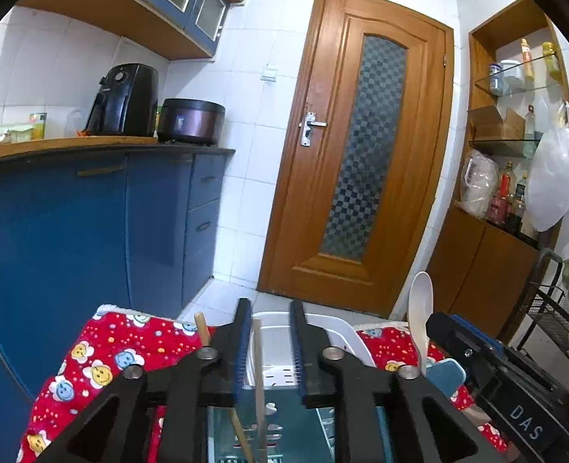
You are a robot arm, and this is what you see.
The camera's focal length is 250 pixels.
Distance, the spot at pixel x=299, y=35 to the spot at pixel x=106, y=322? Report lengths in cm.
145.9

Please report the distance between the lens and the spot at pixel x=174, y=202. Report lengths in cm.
82.3

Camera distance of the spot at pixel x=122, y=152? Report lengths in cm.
47.9

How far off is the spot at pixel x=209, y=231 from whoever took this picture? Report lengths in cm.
127.3

